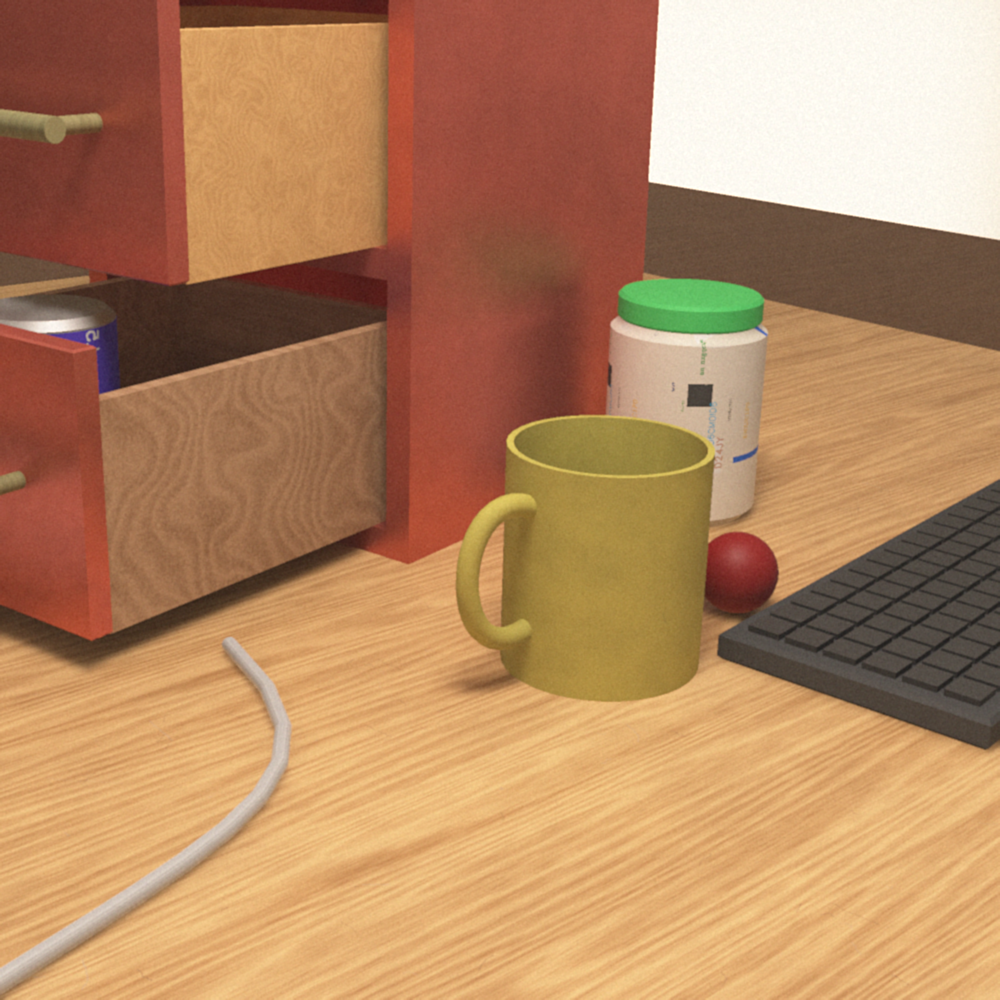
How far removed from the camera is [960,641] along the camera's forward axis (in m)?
0.699

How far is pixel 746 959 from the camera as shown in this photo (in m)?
0.501

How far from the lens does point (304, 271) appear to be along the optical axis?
40.51 inches

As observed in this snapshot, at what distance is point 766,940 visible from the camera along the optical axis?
0.511 metres

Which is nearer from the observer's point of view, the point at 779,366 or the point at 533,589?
the point at 533,589

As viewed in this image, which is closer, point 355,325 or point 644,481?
point 644,481

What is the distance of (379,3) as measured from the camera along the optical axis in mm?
1009

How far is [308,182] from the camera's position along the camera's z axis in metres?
0.725

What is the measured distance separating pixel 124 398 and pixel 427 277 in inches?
7.05

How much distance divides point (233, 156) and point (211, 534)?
17.2 cm

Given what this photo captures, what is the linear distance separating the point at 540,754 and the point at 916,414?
1.915ft

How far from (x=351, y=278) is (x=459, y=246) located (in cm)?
29.2

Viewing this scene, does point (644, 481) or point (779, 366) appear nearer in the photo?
point (644, 481)

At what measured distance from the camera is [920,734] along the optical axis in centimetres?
65.1

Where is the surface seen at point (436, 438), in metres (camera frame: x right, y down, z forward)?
(-0.033, -0.032, 0.809)

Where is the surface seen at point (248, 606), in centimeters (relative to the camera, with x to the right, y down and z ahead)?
(-12.2, 5.1, 75.6)

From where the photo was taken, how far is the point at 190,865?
1.759ft
